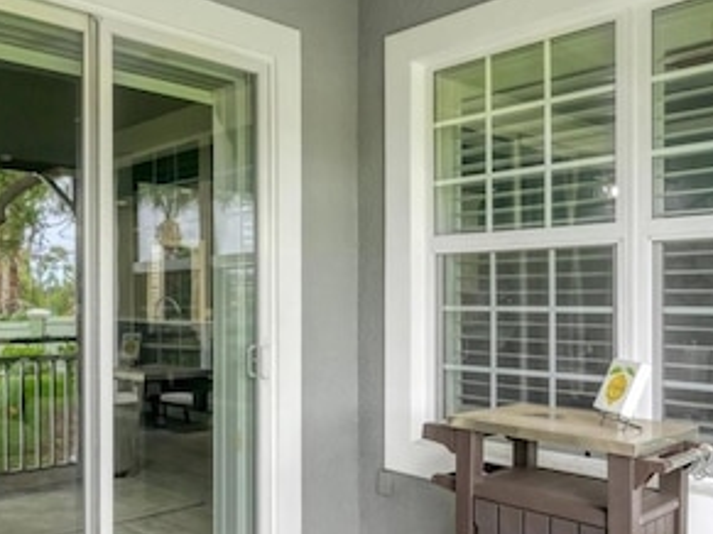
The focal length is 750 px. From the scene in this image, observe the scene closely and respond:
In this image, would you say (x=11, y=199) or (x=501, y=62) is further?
(x=501, y=62)

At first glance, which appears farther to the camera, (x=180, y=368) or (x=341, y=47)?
(x=341, y=47)

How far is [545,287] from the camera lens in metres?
3.44

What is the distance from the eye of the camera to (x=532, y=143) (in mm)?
3511

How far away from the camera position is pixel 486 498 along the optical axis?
2.78 meters

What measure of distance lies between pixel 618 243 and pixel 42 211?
7.43 feet

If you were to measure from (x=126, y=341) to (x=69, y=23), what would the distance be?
128cm

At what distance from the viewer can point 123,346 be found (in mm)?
3013

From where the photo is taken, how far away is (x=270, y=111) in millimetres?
3596

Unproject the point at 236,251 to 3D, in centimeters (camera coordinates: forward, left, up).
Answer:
(350, 57, 7)

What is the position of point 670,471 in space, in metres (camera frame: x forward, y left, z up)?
(2.59, -0.97, -0.66)

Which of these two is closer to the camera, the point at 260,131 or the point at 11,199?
the point at 11,199

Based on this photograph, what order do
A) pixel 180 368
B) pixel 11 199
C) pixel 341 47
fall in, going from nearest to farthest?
1. pixel 11 199
2. pixel 180 368
3. pixel 341 47

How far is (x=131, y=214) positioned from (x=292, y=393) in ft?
3.85

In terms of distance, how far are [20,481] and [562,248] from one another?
8.11 ft

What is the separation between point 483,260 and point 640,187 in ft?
2.46

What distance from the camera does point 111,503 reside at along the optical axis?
9.43 ft

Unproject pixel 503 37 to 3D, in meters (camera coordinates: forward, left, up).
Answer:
(3.53, -0.61, 0.99)

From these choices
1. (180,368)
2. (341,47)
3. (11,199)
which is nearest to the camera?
(11,199)

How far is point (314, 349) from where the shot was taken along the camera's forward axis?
3.74 metres

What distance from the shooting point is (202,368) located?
3398 millimetres

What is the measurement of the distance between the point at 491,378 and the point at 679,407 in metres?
0.79

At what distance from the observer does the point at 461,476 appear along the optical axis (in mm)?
2836
